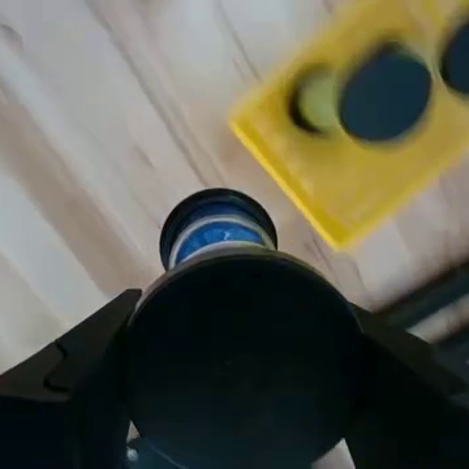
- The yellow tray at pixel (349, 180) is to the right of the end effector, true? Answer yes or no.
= yes
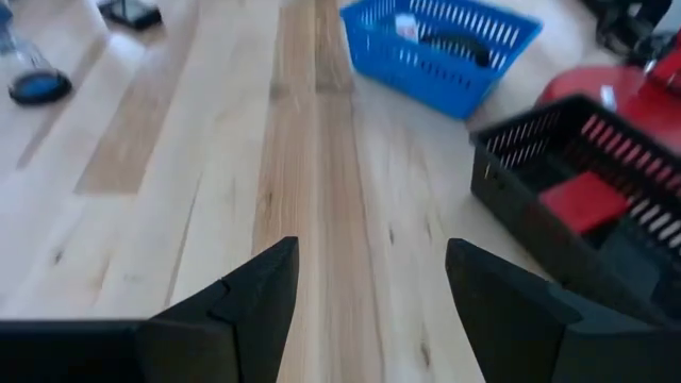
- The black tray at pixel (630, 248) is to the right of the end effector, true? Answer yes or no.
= yes
